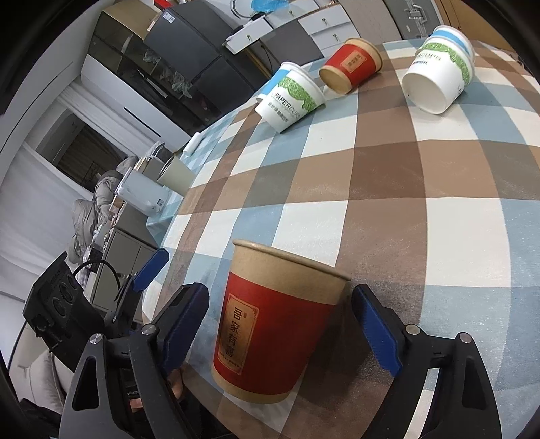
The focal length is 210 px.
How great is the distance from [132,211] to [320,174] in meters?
1.052

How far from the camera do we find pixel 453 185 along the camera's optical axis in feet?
0.366

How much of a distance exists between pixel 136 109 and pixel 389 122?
10.397 feet

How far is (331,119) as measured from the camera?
0.232 m

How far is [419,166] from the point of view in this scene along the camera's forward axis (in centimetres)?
13.6

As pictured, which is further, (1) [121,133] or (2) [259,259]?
(1) [121,133]

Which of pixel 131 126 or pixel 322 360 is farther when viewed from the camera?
pixel 131 126

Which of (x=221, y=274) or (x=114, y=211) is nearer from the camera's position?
(x=221, y=274)

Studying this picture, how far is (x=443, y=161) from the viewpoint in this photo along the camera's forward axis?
123 mm

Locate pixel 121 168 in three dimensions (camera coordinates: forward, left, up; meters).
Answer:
(1.448, 1.477, 0.611)

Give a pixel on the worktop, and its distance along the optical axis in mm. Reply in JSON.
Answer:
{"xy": [422, 220], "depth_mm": 120}

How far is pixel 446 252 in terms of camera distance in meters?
0.100

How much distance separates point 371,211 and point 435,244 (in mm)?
56

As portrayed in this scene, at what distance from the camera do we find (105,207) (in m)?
1.246

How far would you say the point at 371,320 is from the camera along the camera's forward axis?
8.5 cm

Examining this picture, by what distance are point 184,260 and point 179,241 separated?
0.055 metres

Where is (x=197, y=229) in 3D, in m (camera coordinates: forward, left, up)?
(0.291, 0.122, 0.006)
